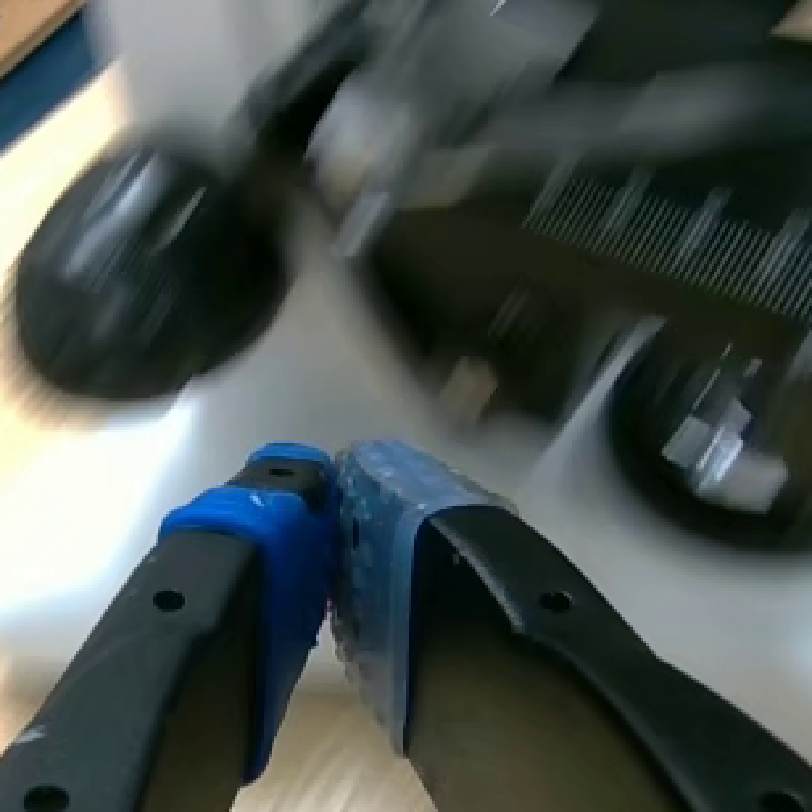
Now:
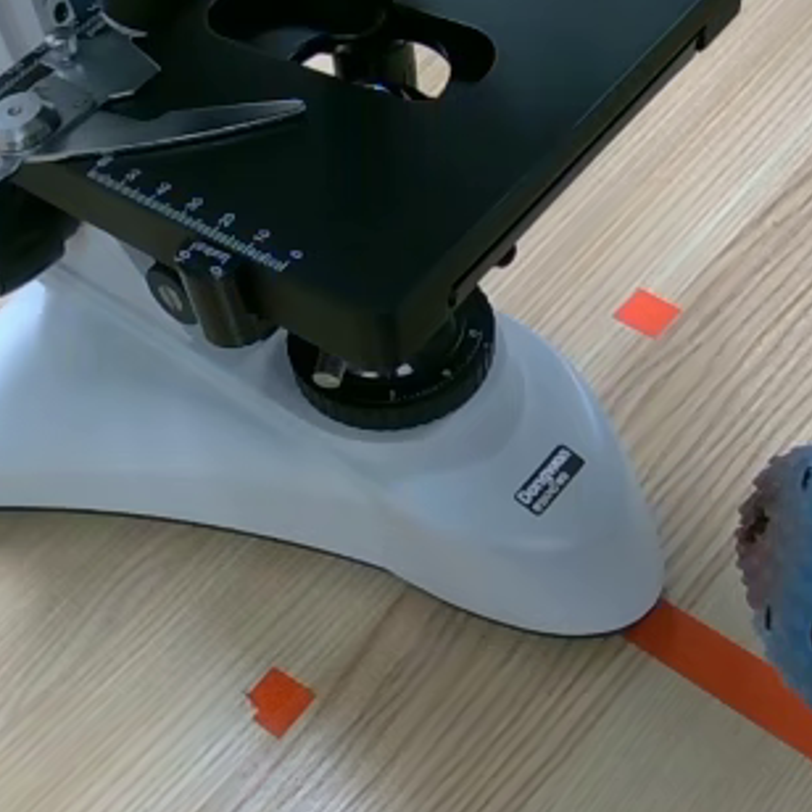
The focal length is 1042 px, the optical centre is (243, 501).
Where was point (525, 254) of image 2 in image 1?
hidden
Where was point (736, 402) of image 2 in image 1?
out of view
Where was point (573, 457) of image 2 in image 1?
out of view
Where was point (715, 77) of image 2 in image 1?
out of view
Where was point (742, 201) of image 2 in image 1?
out of view
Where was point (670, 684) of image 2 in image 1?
out of view
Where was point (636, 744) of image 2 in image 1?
out of view
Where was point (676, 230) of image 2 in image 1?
out of view
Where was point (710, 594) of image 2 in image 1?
out of view
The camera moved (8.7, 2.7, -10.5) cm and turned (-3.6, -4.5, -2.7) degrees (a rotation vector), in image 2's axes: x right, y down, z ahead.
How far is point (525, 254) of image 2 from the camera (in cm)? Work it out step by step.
Same point in image 1: hidden, so can't triangulate
Depth by eye: about 44.0 cm
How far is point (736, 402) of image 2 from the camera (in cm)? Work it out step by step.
Same point in image 1: out of view, so can't triangulate
Depth by eye: about 37.9 cm
